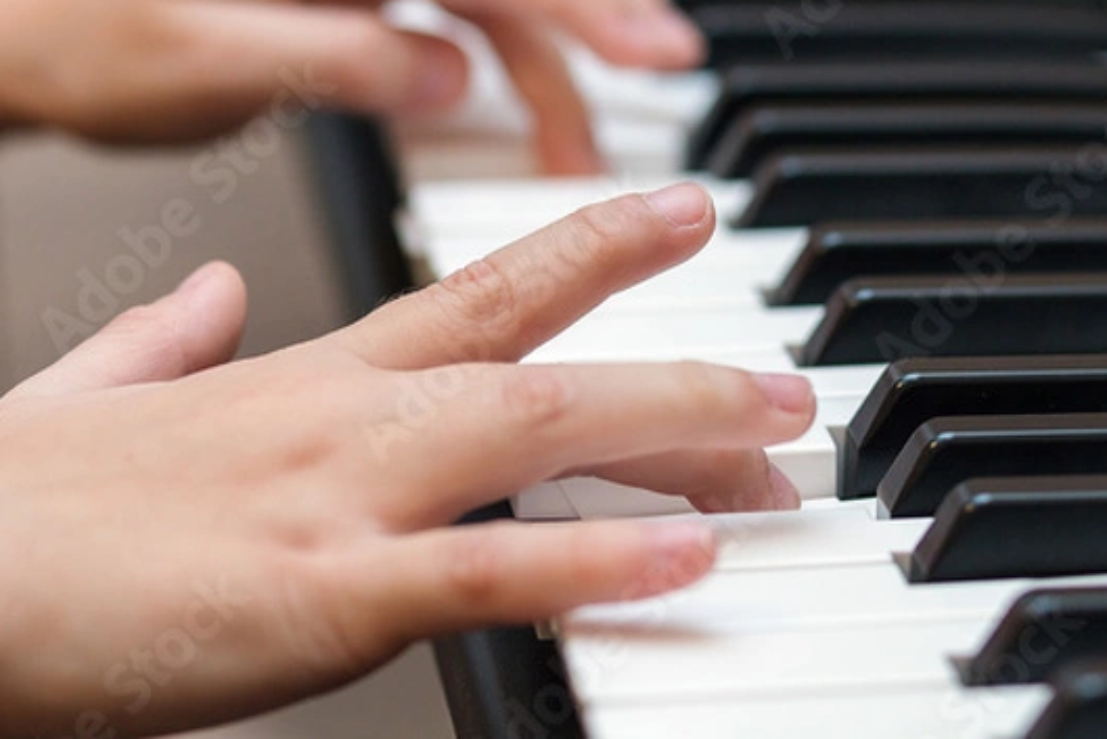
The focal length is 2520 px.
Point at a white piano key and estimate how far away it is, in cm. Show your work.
Location: (760, 660)
Edge pixels: (568, 664), (978, 643)
Size in pixels = √((978 - 568)² + (664 - 643)²) = 411 px
Real size ≈ 4.5 cm
Distance from the camera = focal length × real size / size in pixels = 2520 × 4.5 / 411 = 27.6 cm
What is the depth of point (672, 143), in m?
0.435
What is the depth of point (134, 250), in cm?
51.0
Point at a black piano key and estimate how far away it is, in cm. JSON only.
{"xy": [911, 86], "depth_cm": 41.4}
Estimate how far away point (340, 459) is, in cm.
29.1
